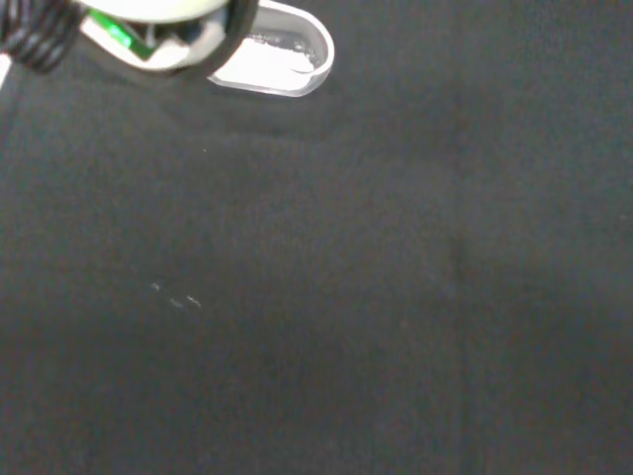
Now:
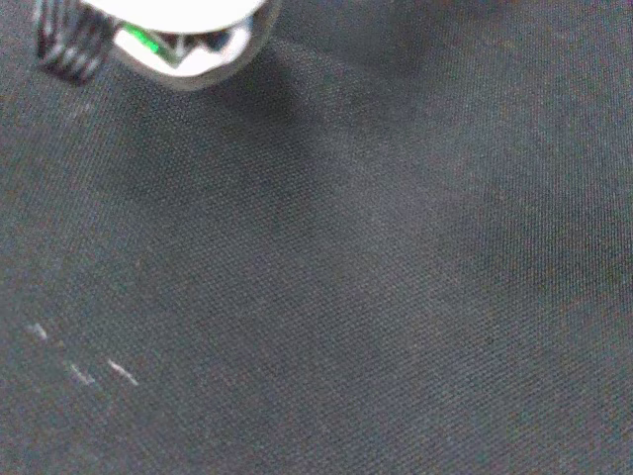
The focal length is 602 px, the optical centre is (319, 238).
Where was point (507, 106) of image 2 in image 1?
[382, 149]
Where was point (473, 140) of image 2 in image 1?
[363, 170]
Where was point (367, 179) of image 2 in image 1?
[305, 199]
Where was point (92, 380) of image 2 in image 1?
[181, 305]
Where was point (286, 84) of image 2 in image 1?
[260, 154]
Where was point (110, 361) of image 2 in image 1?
[188, 296]
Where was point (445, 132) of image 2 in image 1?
[347, 168]
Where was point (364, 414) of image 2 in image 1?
[308, 311]
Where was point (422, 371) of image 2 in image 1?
[336, 290]
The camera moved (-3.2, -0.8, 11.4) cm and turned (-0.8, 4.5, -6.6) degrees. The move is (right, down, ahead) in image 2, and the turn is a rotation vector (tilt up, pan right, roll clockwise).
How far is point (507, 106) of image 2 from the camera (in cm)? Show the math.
Same point in image 1: (382, 149)
Lens distortion: small
Without the rotation = (382, 149) rotated by (0.8, -4.5, 6.6) degrees = (345, 146)
Disparity in x = 345 - 507 = -162 px
Pixels from centre = 345 - 319 = 26 px
Depth = (focal length * move right - pixels from centre * move ahead) / disparity = (602 * (-3.2) - 26 * 11.4) / (-162) = (-1926.4 - 296.4) / (-162) = -2222.8 / (-162) = 13.7 cm
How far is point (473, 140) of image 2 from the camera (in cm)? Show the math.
Same point in image 1: (363, 170)
Lens distortion: small
Without the rotation = (363, 170) rotated by (0.8, -4.5, 6.6) degrees = (324, 165)
Disparity in x = 324 - 473 = -149 px
Pixels from centre = 324 - 319 = 5 px
Depth = (focal length * move right - pixels from centre * move ahead) / disparity = (602 * (-3.2) - 5 * 11.4) / (-149) = (-1926.4 - 57) / (-149) = -1983.4 / (-149) = 13.3 cm
